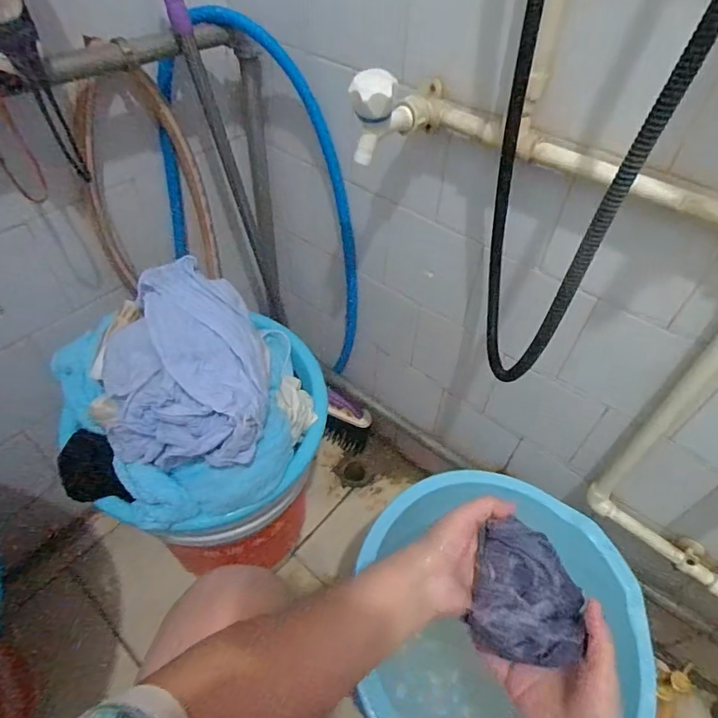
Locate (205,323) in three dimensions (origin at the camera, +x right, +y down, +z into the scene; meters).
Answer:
(-0.175, -0.040, 0.543)

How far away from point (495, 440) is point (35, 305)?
0.745m

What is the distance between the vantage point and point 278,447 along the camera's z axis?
0.591 metres

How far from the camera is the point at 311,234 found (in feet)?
2.744

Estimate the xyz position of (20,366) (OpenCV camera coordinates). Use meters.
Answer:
(-0.510, 0.012, 0.717)

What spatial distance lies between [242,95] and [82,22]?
0.208 metres

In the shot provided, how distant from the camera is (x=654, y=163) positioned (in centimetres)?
43.1

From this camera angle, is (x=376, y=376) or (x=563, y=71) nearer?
(x=563, y=71)

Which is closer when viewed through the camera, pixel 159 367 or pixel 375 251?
pixel 159 367

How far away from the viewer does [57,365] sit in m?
0.640

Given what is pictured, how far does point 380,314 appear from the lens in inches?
33.41

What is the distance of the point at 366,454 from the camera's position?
1095 millimetres

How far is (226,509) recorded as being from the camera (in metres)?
0.566

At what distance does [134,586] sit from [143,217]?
0.754m

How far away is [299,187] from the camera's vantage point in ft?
2.587

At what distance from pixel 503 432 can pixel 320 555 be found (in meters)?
0.454

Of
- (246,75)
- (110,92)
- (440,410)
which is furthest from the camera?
(440,410)

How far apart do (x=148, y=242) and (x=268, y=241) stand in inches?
8.34

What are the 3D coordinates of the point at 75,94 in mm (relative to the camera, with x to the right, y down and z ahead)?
(-324, -302, 544)

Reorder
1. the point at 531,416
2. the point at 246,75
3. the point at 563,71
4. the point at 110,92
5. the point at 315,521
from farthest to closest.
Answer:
1. the point at 315,521
2. the point at 531,416
3. the point at 246,75
4. the point at 110,92
5. the point at 563,71

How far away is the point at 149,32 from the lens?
0.597 meters

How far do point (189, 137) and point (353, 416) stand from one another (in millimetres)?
612

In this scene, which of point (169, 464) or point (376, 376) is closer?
point (169, 464)
